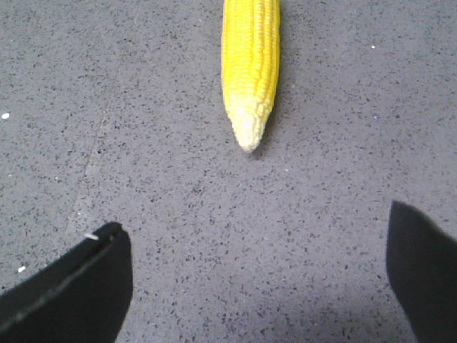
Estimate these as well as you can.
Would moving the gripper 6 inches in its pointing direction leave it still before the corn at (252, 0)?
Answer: Yes
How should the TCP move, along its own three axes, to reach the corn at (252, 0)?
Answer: 0.3 inches left / 2.4 inches up / 10.1 inches forward
